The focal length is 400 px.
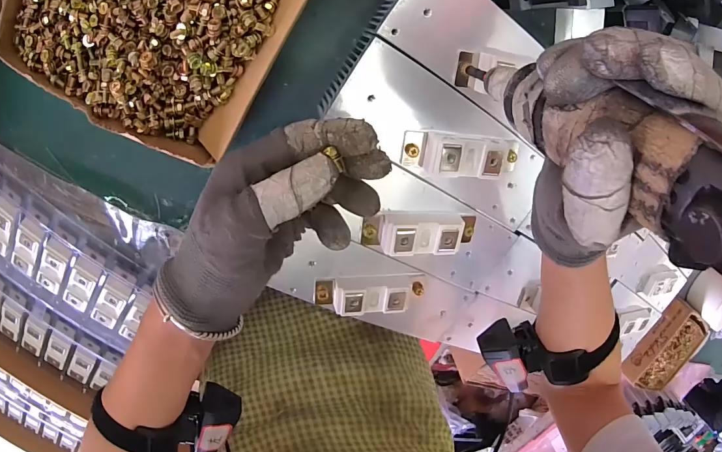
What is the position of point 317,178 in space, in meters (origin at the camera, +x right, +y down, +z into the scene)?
(-0.020, -0.022, 0.188)

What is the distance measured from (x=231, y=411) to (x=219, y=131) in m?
0.20

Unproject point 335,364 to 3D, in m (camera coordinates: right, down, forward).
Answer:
(-0.032, 0.171, 0.473)

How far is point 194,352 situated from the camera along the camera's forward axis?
22.0cm

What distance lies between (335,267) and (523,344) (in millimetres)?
166

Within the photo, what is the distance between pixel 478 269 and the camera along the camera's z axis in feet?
1.13

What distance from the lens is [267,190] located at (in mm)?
181

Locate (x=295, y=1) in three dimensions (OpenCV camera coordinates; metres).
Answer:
(-0.040, -0.132, 0.209)

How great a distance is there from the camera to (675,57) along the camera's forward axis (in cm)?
8.6

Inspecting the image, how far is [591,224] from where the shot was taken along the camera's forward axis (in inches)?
4.44

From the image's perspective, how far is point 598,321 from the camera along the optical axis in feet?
0.80

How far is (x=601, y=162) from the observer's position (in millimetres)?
102

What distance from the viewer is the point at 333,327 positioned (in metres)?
0.53

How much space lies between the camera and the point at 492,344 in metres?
0.29
